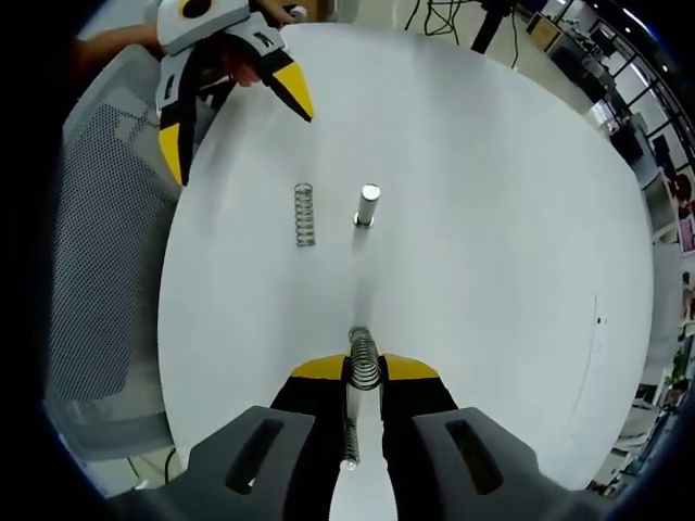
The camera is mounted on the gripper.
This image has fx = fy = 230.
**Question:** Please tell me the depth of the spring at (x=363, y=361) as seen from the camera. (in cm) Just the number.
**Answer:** 11.2

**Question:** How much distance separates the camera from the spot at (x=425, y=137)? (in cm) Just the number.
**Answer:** 21.2

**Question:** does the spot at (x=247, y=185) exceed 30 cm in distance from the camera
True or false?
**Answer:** false

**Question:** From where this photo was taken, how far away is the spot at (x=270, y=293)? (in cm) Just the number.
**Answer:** 17.5

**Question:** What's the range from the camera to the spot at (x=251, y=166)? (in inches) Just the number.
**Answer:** 7.7

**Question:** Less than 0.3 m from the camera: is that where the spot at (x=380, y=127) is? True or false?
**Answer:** true

